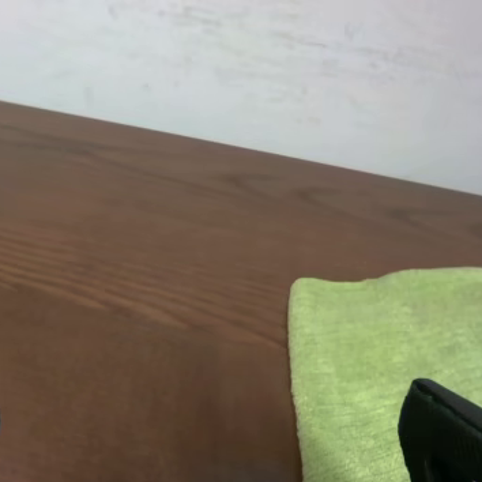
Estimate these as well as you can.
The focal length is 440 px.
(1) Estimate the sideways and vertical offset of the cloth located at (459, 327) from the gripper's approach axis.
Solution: right by 21.6 centimetres, then down by 14.5 centimetres
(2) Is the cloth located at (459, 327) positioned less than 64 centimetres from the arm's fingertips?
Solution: yes
